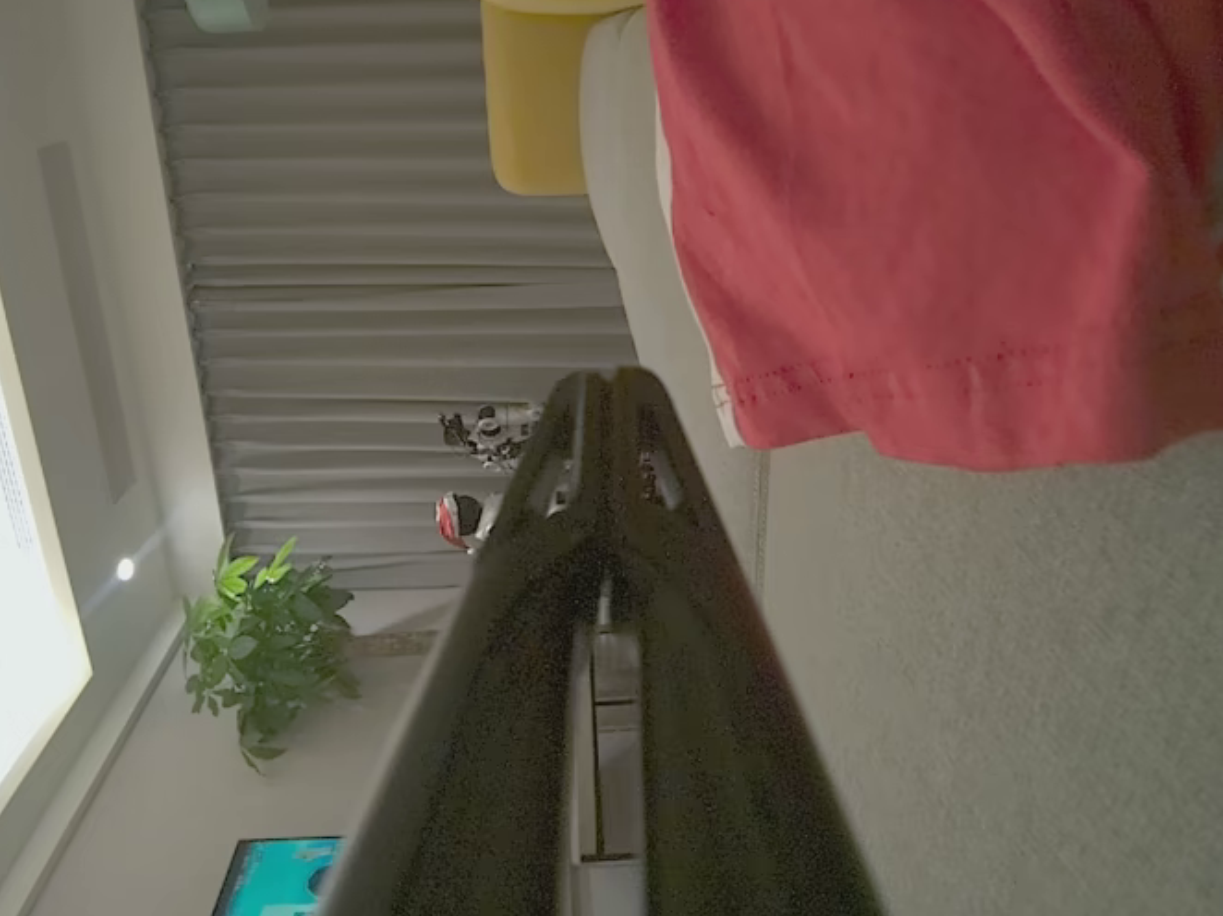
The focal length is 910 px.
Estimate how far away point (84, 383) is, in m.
3.762
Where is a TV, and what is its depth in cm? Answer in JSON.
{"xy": [281, 868], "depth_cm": 292.6}
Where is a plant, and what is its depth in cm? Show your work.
Pixel: (266, 625)
Edge pixels: (192, 695), (333, 588)
Apparent size = √((333 − 192)² + (695 − 588)²) = 177 px
True size ≈ 70.2 cm
Depth = focal length × true size / apparent size = 910 × 70.2 / 177 = 360.9 cm
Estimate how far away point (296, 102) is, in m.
3.824
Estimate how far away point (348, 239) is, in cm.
401.2
